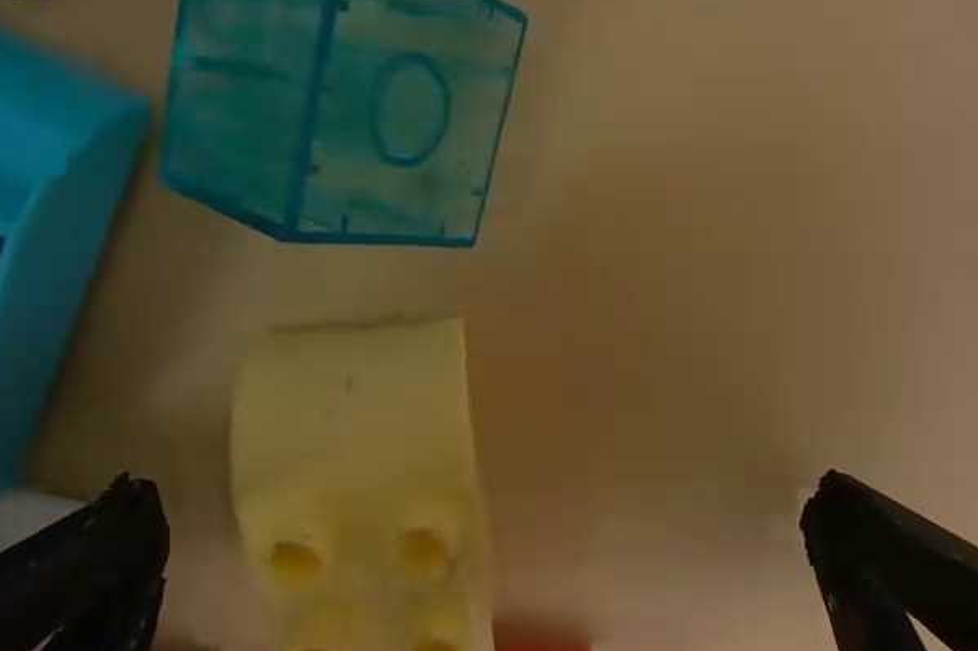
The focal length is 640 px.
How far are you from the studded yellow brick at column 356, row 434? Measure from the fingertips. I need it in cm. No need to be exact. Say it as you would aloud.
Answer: Two centimetres
